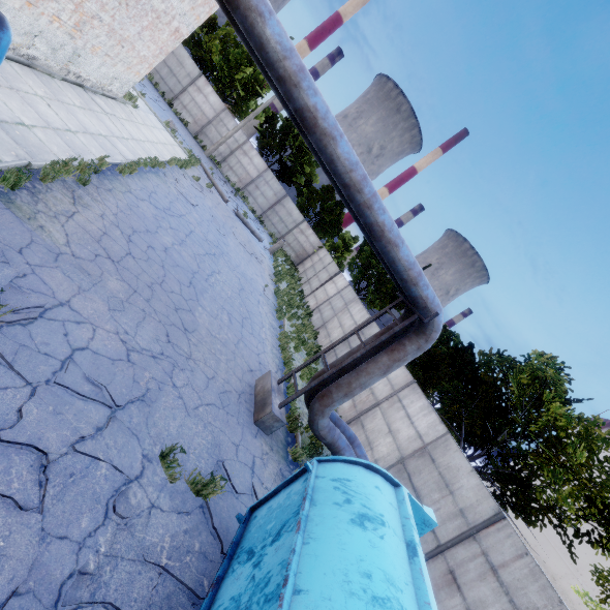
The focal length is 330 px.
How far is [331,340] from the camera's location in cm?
1980

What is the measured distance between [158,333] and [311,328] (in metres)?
14.6

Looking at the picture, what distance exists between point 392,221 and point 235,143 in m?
27.7

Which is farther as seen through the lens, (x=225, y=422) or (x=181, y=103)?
(x=181, y=103)

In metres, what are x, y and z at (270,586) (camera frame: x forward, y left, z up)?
(3.08, 0.33, -2.68)

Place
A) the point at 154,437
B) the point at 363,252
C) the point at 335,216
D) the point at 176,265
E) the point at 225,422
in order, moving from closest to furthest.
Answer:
1. the point at 154,437
2. the point at 225,422
3. the point at 176,265
4. the point at 363,252
5. the point at 335,216

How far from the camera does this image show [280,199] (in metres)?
32.5

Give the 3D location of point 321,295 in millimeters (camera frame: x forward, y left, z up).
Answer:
(25836, -1270, 747)

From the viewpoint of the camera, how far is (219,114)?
2897 centimetres

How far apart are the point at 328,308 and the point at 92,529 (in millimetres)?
20197

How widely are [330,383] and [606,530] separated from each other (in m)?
10.0

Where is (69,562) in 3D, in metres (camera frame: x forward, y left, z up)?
(3.35, 2.39, -2.63)

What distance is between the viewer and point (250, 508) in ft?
16.5

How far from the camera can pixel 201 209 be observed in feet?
53.9

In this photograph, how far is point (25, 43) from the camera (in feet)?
30.1

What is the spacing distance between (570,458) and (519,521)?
67.7 meters

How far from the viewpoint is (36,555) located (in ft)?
10.4

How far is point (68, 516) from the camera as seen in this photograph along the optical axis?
3.58 m

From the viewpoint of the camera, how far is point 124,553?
150 inches

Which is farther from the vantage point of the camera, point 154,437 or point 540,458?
point 540,458

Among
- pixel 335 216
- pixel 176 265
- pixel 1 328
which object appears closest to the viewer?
pixel 1 328

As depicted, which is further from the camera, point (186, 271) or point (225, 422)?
point (186, 271)

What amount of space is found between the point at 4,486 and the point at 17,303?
8.17 feet
